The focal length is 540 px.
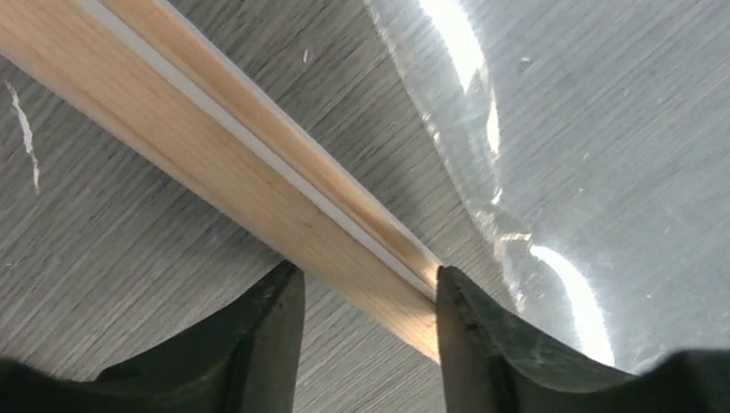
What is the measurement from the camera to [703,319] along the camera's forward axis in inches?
9.24

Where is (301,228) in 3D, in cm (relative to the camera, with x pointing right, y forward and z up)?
(-1.4, 12.3, -0.5)

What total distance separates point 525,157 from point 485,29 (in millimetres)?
42

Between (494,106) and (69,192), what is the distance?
10.3cm

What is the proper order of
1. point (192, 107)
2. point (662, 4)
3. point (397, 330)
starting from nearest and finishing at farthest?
point (192, 107) < point (662, 4) < point (397, 330)

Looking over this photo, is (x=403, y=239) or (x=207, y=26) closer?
(x=207, y=26)

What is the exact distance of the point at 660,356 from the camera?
246 millimetres

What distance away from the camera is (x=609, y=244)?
18.4 cm

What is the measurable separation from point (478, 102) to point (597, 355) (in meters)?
0.15

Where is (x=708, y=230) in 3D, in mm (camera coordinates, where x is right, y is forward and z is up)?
(126, 194, -9)

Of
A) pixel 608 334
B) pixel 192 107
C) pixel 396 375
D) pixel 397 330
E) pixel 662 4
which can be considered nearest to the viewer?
pixel 192 107

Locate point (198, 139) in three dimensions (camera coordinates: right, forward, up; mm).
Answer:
(-32, 103, 13)

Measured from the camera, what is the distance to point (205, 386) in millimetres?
64

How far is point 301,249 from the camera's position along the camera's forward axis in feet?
0.41

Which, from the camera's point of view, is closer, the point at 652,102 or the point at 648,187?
the point at 652,102

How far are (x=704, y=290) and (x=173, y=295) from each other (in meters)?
0.21

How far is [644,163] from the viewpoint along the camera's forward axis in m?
0.16

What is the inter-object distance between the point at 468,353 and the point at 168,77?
0.230 ft

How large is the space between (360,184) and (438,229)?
3.5 centimetres

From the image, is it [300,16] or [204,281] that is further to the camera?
[204,281]

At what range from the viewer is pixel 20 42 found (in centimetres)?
8.5

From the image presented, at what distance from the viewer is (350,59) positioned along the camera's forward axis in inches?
4.69

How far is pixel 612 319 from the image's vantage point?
0.704 feet
